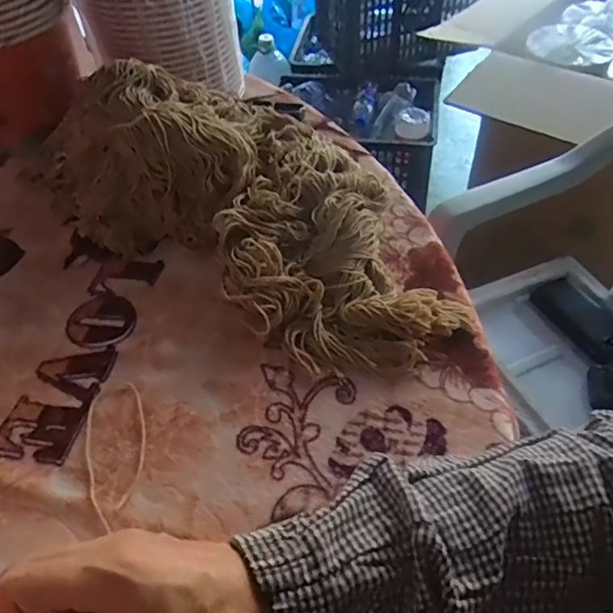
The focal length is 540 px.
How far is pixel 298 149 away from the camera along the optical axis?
542mm

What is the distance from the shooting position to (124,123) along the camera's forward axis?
48.8 cm

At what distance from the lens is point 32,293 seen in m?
0.50

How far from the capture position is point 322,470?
37.5 centimetres

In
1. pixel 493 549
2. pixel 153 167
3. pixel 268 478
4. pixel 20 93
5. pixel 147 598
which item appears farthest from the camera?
pixel 20 93

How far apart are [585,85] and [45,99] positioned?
2.915ft

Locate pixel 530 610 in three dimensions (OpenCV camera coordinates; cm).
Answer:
(11.6, 15.8, 28.1)

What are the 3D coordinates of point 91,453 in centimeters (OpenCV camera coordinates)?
(-15.6, 10.7, 39.1)

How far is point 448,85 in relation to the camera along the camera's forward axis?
2026mm

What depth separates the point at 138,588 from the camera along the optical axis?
0.23 m

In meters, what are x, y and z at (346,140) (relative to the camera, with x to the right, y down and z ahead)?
(0.046, -0.192, 0.627)

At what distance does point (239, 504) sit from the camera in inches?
14.35

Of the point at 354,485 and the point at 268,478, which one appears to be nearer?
the point at 354,485

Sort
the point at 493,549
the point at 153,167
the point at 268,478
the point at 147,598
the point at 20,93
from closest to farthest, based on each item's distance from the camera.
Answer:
the point at 147,598 < the point at 493,549 < the point at 268,478 < the point at 153,167 < the point at 20,93

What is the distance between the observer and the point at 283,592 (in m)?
0.25

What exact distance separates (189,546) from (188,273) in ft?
0.93

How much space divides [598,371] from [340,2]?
1.15 metres

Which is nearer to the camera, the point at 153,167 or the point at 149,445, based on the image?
the point at 149,445

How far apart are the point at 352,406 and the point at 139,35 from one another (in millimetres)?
443

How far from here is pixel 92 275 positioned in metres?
0.51

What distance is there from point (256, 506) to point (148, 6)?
1.586ft

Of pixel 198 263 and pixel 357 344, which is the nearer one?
pixel 357 344

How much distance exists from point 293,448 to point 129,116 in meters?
0.33
